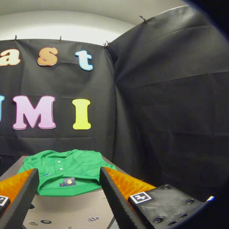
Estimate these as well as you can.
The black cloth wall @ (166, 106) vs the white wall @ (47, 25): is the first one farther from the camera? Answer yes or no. no
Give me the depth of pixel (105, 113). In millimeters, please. approximately 1107 millimeters
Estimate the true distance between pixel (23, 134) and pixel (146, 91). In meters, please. approximately 0.960 meters
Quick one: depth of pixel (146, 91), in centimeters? approximately 86.7 centimeters
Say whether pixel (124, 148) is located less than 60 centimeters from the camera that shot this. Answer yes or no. no
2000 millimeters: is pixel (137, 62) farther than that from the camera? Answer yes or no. no
